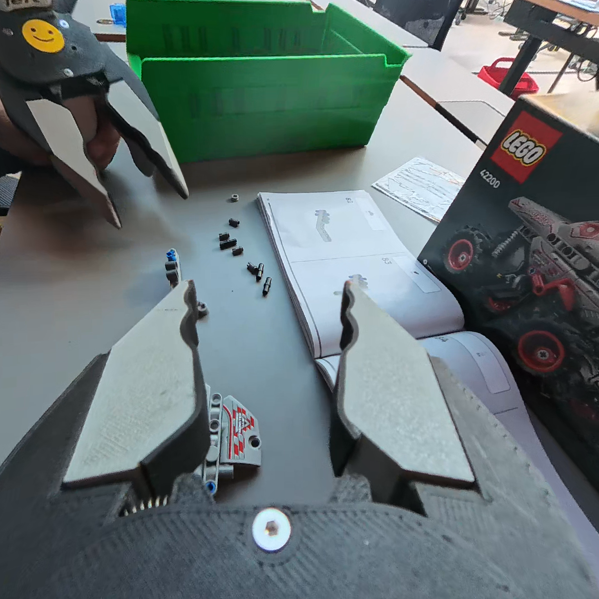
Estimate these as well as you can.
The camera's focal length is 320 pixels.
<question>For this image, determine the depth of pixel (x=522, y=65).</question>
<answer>Approximately 79.9 inches.</answer>
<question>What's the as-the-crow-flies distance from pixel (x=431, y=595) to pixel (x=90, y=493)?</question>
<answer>Approximately 2.3 inches.</answer>
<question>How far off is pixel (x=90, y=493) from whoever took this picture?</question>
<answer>Approximately 2.1 inches.</answer>
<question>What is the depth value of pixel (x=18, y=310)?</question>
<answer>Approximately 8.5 inches.</answer>
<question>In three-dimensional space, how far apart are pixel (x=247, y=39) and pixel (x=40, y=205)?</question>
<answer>Approximately 14.4 inches.</answer>
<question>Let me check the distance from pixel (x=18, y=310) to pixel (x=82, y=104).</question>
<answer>Approximately 7.0 inches.</answer>
